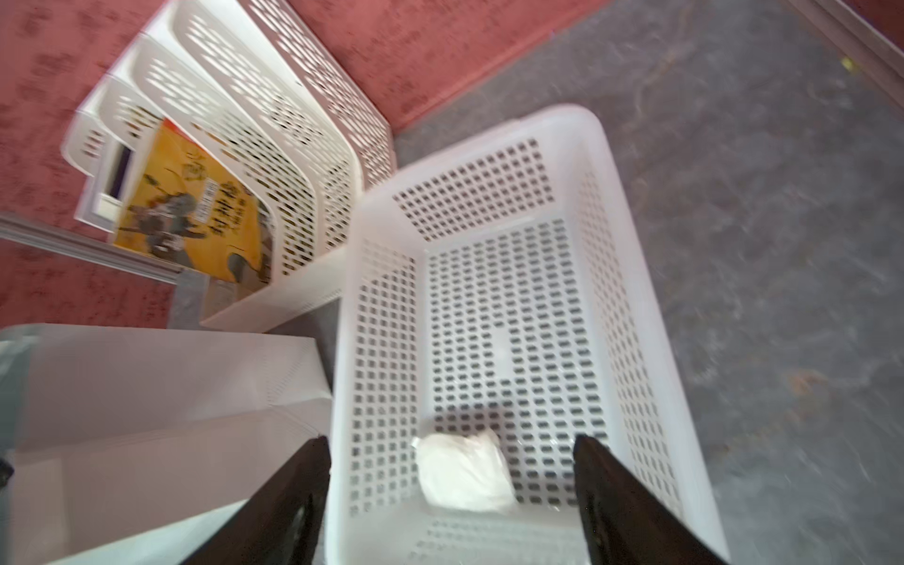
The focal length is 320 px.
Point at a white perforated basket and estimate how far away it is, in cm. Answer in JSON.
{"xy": [500, 322], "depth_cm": 34.7}
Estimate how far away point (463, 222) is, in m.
0.380
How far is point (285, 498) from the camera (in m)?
0.073
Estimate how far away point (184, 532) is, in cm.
23.7
